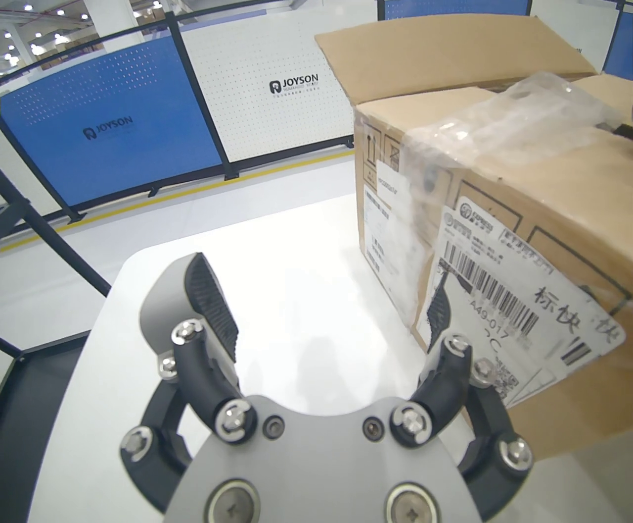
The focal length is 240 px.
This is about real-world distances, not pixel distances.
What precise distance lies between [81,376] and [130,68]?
2262 mm

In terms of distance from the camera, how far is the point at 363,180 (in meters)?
0.216

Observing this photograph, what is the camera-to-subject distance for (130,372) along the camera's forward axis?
0.223 metres

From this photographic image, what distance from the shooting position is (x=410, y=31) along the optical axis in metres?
0.230

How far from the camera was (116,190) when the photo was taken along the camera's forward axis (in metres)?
2.010

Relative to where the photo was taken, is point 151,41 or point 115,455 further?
point 151,41

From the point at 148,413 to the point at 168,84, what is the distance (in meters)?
2.347

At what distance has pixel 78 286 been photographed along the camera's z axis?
135.8 centimetres

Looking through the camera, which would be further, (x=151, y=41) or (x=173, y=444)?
(x=151, y=41)

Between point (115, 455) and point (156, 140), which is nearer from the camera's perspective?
point (115, 455)

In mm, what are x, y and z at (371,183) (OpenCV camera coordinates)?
(41, -66, 201)

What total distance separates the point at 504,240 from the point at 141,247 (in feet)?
6.549

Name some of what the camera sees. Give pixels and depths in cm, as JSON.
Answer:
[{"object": "table", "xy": [277, 257], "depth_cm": 31.5}, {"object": "label", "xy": [519, 306], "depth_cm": 9.0}, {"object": "box", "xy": [564, 162], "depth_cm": 8.3}]

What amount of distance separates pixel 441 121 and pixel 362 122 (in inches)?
2.92

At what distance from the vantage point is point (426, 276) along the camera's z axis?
15.5cm

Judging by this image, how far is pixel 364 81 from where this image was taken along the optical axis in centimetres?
20.4

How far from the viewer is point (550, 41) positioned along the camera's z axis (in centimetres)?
23.9

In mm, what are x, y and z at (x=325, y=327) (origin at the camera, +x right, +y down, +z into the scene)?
(2, 65, 233)
